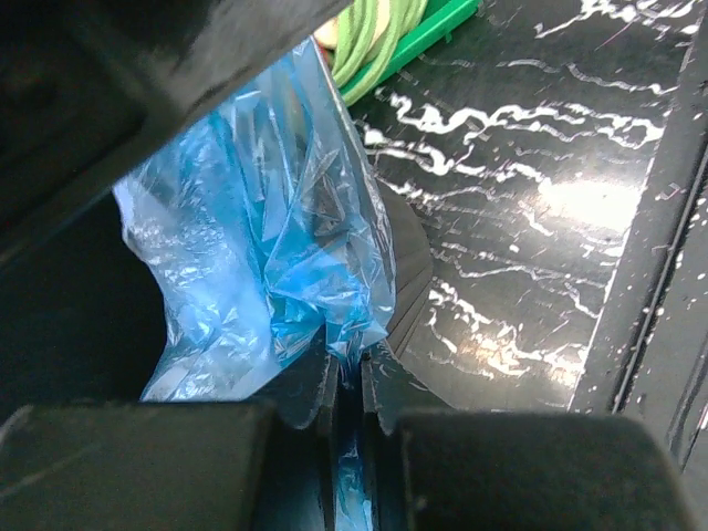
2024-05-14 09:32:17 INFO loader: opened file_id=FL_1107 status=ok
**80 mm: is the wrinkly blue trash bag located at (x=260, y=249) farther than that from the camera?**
Yep

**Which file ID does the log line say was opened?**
The log line says the file ID is FL_1107.

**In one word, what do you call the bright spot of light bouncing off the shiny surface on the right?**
Reflection

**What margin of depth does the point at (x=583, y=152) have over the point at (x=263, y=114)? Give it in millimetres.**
267

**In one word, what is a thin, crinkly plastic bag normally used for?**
Holding

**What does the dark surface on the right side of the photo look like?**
It is a shiny black surface with white, marble-like veins.

